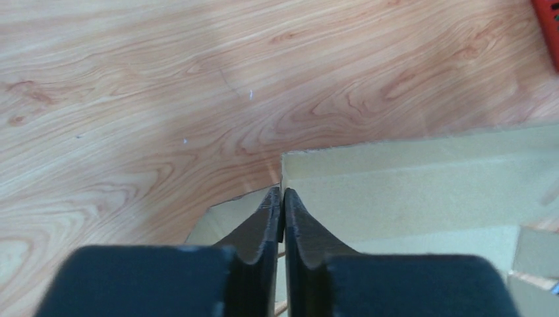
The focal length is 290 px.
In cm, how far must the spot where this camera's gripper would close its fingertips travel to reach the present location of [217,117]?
10.5

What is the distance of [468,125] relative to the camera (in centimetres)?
33.0

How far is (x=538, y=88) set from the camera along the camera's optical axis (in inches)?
14.84

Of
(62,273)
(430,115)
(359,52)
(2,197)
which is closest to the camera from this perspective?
(62,273)

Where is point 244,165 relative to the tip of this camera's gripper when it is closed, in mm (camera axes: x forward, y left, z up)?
(84, 31, 14)

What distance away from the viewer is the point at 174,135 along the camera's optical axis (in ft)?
0.70

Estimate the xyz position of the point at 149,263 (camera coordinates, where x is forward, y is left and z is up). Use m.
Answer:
(0.032, 0.015, -0.012)

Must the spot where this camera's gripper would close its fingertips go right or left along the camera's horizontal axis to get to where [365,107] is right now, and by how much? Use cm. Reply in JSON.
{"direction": "right", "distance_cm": 8.0}

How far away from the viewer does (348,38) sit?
265 mm

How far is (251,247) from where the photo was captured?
76mm

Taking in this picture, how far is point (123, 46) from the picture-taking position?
198mm

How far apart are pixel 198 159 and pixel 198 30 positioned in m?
0.10

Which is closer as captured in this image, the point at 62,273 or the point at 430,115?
the point at 62,273

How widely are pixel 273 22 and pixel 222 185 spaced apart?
0.14m

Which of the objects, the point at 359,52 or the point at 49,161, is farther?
the point at 359,52

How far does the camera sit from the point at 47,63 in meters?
0.18

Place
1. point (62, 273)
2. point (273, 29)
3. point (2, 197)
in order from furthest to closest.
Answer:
point (273, 29)
point (2, 197)
point (62, 273)

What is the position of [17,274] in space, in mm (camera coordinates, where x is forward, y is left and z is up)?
(181, 172, -73)

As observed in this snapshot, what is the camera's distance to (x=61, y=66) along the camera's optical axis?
185mm

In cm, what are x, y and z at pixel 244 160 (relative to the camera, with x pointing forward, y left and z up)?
(23.3, 3.3, 0.0)

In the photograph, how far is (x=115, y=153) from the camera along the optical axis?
0.20 m

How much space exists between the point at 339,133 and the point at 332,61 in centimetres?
6.5

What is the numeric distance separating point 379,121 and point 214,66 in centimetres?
16.4

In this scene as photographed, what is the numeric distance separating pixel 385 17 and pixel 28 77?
11.62 inches

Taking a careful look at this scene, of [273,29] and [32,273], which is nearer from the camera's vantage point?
[32,273]

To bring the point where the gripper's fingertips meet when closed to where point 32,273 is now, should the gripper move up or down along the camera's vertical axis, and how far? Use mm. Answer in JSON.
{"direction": "down", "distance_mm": 55}

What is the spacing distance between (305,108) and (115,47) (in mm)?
151
